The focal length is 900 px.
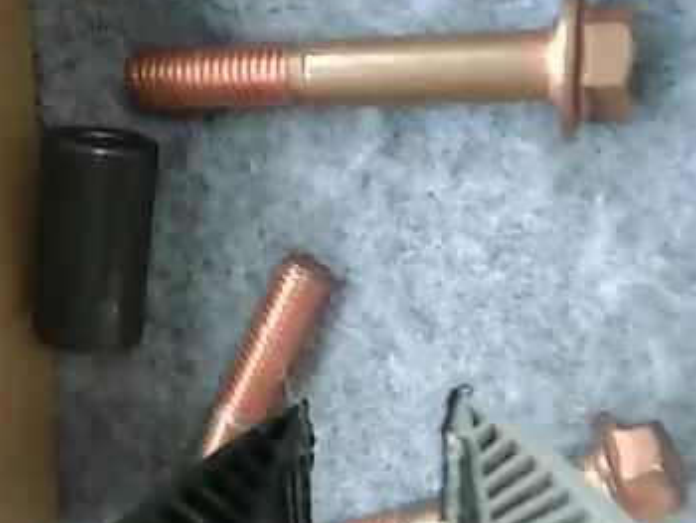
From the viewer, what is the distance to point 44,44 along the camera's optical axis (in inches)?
5.88

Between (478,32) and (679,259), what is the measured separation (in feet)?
0.15

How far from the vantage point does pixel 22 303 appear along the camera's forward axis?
5.92 inches

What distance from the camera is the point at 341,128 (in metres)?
0.14

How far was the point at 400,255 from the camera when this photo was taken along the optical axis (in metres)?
0.15

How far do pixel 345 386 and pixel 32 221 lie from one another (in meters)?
0.06

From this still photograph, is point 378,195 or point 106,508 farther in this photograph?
point 106,508

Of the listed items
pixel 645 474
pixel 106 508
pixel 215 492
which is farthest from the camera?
pixel 106 508

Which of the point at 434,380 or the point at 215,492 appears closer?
the point at 215,492

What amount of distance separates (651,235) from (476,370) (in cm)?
3.5

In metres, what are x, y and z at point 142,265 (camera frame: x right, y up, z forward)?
(-0.034, -0.001, 0.148)

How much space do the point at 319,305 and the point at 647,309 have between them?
0.05 metres

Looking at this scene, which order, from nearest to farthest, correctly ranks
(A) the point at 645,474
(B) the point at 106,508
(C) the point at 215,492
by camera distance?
(C) the point at 215,492 < (A) the point at 645,474 < (B) the point at 106,508

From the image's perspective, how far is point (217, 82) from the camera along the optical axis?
0.452ft

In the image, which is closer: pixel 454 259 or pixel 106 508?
pixel 454 259

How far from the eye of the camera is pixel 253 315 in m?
0.15

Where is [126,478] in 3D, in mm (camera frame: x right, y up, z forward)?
(-42, -41, 169)

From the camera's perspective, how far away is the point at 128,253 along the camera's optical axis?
144mm

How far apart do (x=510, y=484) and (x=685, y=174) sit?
5.7 cm

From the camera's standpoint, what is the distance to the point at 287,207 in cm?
14.9

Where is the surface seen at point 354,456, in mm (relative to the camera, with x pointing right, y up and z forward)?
(1, -35, 158)

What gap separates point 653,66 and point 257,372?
78 millimetres

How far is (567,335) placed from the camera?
0.473 feet
